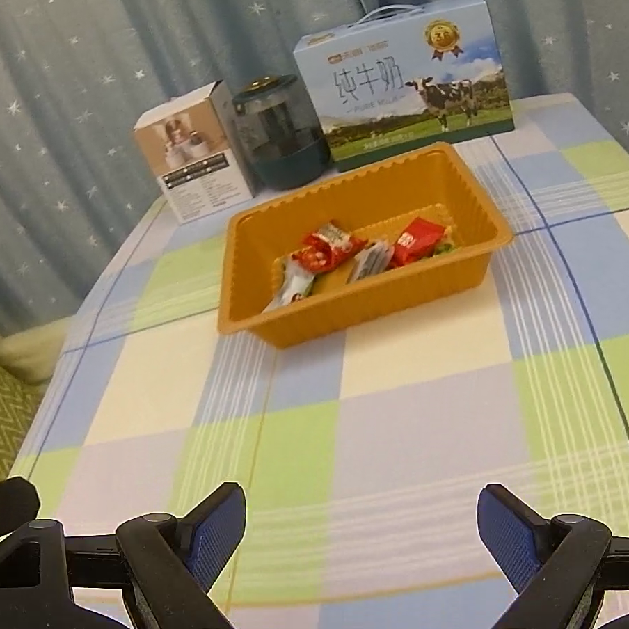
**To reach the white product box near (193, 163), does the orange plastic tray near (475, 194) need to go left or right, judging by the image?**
left

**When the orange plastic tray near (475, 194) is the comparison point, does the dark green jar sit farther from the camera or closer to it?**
farther

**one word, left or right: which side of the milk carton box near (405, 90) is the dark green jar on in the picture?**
left

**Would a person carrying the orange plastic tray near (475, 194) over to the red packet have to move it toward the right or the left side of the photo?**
left

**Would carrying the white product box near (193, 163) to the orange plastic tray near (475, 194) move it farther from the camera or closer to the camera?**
closer

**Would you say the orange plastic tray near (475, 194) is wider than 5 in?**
yep

